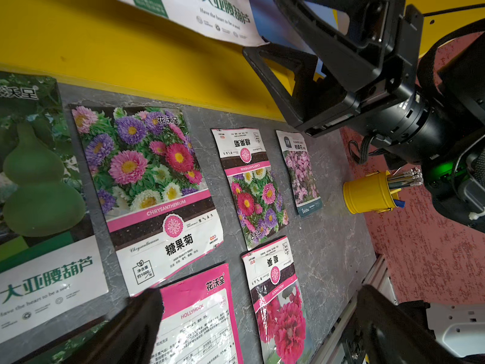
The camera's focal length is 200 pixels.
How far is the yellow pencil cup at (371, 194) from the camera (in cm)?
51.9
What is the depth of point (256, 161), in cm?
35.0
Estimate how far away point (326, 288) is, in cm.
41.1
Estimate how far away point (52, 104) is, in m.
0.172
